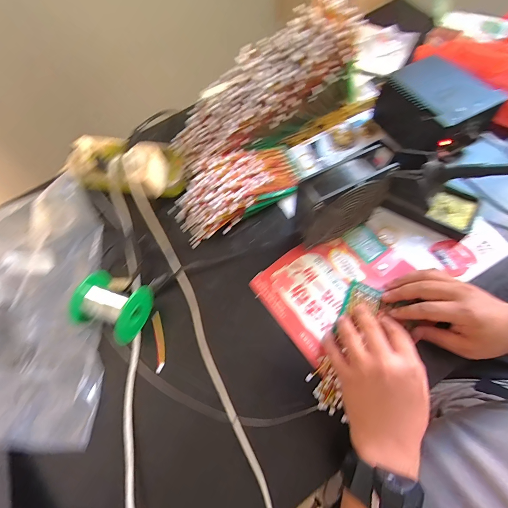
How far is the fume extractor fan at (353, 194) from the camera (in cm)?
40.3
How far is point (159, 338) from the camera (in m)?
0.406
